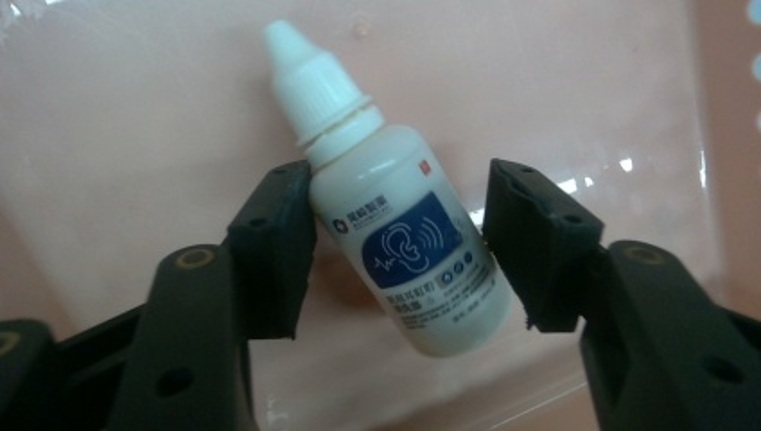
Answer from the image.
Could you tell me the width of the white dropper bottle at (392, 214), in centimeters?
about 2.8 centimeters
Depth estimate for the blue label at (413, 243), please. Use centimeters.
about 8.3 centimeters
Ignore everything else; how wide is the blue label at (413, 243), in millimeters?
about 13 millimeters
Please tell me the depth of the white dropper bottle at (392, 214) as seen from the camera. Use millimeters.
about 81 millimeters
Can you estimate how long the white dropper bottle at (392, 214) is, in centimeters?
about 8.6 centimeters
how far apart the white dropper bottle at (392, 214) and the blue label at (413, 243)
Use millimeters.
about 8 millimeters
